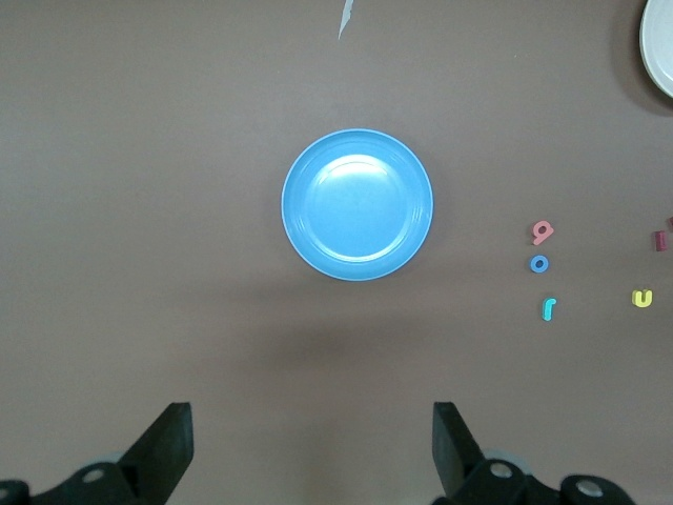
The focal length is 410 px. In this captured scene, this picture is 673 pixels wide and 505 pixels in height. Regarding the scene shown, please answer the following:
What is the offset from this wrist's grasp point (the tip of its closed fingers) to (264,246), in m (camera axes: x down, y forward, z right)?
(-0.077, 0.402, -0.094)

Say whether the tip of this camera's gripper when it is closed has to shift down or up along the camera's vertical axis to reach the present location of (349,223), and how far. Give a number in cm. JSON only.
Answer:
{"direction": "up", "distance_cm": 10.8}

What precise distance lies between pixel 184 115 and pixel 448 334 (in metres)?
0.473

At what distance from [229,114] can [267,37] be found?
10.9cm

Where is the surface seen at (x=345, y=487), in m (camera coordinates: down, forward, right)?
(0.357, 0.628, 0.009)

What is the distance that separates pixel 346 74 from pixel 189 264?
0.334 m

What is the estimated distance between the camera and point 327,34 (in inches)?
20.51

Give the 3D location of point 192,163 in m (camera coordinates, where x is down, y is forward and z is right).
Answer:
(-0.126, 0.547, -0.198)

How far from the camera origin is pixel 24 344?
58.8 centimetres

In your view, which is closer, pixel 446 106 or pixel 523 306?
pixel 446 106

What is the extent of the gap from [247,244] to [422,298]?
25.6 cm

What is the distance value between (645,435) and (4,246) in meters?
0.977

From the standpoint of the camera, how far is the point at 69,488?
0.100 m

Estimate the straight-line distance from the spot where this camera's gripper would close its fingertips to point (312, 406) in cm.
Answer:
47.0

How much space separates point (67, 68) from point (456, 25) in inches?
19.99

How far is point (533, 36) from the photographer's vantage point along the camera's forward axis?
20.54 inches

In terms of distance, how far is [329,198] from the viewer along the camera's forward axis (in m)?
0.549

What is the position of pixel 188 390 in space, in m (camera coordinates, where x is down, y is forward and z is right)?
(0.198, 0.600, -0.224)

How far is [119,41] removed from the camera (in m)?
0.521

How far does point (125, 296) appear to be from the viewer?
0.577 meters

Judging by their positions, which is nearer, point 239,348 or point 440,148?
point 440,148

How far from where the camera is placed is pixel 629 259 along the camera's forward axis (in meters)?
0.571

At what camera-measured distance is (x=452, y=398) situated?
604 millimetres

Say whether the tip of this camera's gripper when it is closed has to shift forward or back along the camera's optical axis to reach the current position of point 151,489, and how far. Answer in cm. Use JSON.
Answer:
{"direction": "back", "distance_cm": 4.4}

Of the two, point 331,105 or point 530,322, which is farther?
point 530,322
